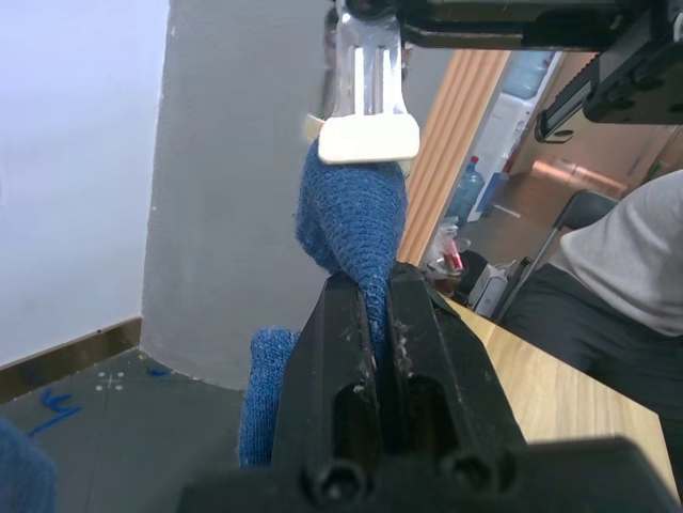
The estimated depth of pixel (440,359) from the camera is 0.064 meters.
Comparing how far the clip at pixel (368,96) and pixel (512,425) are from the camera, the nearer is pixel (512,425).
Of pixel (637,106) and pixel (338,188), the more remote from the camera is pixel (637,106).
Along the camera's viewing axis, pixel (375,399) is 0.064 meters out.
